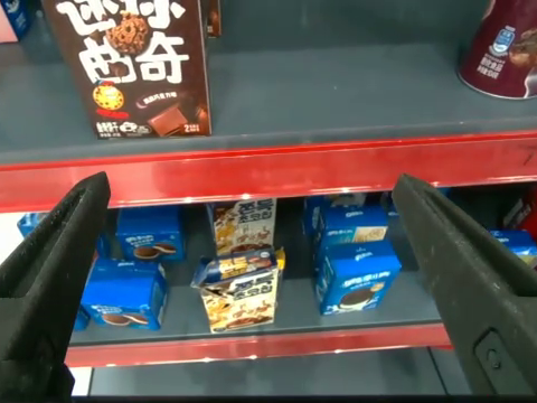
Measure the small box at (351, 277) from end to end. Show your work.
True size ~ 11.0 cm
Edge pixels: (317, 280), (396, 274)
Apparent size = sqrt((396 - 317)**2 + (280 - 274)**2) = 79 px
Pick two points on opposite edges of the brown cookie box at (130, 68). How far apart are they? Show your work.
True size ~ 7.6 cm
Edge pixels: (71, 69), (205, 67)
Apparent size = sqrt((205 - 71)**2 + (69 - 67)**2) = 134 px
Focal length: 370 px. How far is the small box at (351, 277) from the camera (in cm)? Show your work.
Depth = focal length * true size / apparent size = 370 * 11.0 / 79 = 51.5 cm
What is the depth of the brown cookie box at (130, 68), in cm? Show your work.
Depth = focal length * true size / apparent size = 370 * 7.6 / 134 = 21.0 cm
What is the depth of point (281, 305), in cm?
58.4
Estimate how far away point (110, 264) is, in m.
0.544
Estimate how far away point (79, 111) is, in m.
0.268
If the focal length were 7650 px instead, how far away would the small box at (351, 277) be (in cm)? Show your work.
Depth = focal length * true size / apparent size = 7650 * 11.0 / 79 = 1065.2 cm
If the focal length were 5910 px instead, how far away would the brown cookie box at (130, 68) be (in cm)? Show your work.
Depth = focal length * true size / apparent size = 5910 * 7.6 / 134 = 335.2 cm
